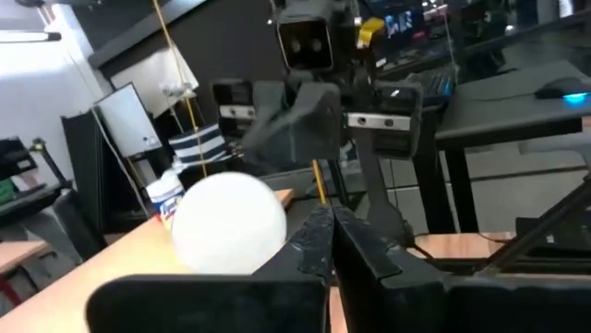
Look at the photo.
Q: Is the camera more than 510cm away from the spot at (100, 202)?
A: Nope.
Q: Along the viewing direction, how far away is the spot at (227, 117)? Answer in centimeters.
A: 27.6
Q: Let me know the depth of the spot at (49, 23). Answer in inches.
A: 99.3
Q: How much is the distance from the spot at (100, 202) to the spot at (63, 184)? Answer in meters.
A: 0.978
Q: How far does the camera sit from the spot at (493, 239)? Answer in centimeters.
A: 59.0
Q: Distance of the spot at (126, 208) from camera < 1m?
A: Nope.
